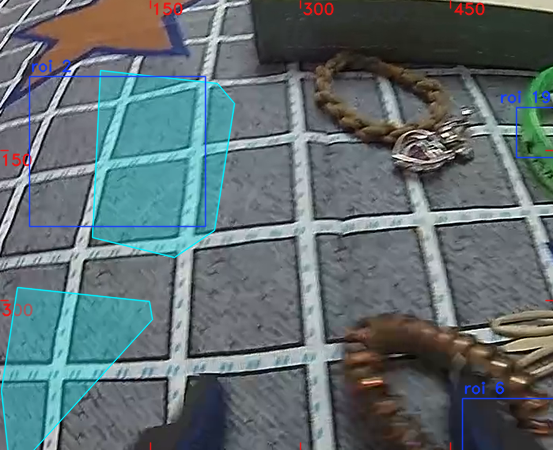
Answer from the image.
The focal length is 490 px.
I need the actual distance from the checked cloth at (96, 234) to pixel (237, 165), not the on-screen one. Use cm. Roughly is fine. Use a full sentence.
The distance from the checked cloth at (96, 234) to pixel (237, 165) is 6 cm.
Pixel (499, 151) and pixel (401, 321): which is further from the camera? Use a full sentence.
Given pixel (499, 151) and pixel (401, 321), the farther one from the lens is pixel (499, 151).
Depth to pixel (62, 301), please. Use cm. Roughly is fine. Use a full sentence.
Measured from the camera, pixel (62, 301) is 15 cm away.
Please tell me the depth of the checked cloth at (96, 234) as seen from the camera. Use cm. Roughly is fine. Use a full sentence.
The range from the camera to the checked cloth at (96, 234) is 17 cm.
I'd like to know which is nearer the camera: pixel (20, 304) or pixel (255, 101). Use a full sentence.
Of pixel (20, 304) and pixel (255, 101), the lower depth value goes to pixel (20, 304).
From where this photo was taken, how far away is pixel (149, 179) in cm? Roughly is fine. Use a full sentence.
Relative to the camera, pixel (149, 179) sits at a depth of 18 cm.
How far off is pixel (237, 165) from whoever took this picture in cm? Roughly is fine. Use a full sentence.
Pixel (237, 165) lies at roughly 18 cm from the camera.
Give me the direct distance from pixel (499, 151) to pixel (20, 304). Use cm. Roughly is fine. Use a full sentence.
Pixel (499, 151) and pixel (20, 304) sit about 19 cm from each other.
